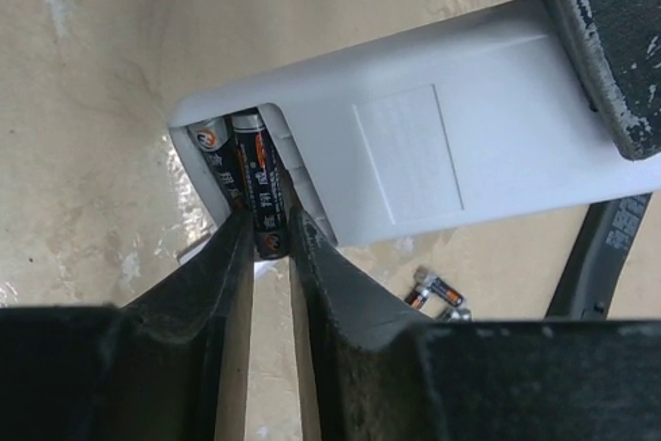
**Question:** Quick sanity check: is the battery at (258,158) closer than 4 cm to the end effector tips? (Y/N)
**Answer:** Y

